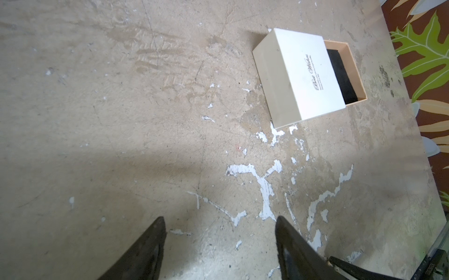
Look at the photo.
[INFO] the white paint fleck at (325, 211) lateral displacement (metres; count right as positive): 0.128
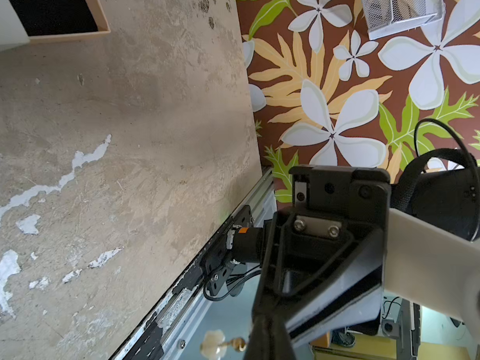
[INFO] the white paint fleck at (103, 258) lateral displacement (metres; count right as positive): -0.170
